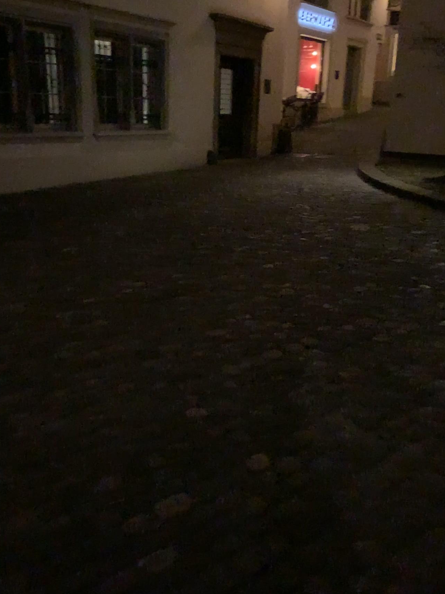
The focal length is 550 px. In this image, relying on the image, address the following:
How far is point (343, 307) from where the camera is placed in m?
3.52

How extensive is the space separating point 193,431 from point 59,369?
2.79 ft

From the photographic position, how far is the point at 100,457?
210 centimetres

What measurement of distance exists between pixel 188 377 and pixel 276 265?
1.88 meters

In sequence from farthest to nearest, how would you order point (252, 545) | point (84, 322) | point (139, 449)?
1. point (84, 322)
2. point (139, 449)
3. point (252, 545)

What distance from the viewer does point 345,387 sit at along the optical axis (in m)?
2.60

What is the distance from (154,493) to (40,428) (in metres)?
0.63

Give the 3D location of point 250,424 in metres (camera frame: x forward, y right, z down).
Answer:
(2.32, 0.12, 0.53)

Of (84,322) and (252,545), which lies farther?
(84,322)

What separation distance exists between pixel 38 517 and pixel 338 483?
103cm

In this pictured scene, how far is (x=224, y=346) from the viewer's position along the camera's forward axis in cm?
299

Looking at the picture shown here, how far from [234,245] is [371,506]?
327 cm

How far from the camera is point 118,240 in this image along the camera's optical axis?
4944 mm

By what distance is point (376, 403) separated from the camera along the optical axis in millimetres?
2476

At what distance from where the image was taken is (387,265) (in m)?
4.37

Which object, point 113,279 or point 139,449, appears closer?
point 139,449

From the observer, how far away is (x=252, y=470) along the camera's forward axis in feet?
6.69

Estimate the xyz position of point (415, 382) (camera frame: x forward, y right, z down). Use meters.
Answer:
(2.65, 0.93, 0.41)

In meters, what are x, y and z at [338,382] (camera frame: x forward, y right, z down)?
(2.64, 0.55, 0.41)

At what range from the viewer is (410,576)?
63.6 inches

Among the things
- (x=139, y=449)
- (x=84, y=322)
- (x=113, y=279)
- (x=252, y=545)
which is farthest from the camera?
(x=113, y=279)

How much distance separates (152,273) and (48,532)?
8.28 feet
